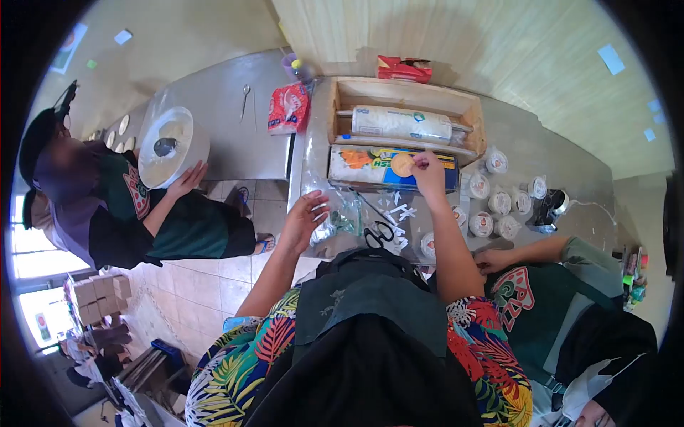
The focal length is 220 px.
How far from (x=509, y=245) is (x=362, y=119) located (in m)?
0.68

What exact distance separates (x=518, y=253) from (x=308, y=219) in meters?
0.55

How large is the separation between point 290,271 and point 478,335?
1.147 ft

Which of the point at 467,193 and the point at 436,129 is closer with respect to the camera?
the point at 436,129

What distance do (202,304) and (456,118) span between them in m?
2.03

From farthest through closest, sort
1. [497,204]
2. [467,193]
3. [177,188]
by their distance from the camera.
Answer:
1. [467,193]
2. [497,204]
3. [177,188]

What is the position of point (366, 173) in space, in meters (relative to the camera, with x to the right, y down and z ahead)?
(0.048, -0.123, 0.516)

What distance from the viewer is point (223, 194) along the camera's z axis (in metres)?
1.43

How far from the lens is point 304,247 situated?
440 millimetres

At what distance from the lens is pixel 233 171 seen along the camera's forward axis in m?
0.72

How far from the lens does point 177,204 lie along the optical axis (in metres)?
0.64

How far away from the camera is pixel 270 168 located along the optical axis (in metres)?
0.67

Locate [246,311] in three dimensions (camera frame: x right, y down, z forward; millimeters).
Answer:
(-198, 173, 378)

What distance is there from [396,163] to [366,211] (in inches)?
6.61

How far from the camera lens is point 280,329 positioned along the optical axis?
0.23 meters

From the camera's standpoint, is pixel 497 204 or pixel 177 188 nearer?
pixel 177 188

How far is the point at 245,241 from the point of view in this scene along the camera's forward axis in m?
1.15

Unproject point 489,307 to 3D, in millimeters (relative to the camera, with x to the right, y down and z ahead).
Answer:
(240, 139, 291)

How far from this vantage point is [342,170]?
516 mm

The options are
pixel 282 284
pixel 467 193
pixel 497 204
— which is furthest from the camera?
pixel 467 193

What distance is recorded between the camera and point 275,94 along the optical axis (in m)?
0.61

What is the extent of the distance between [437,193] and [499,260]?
276mm
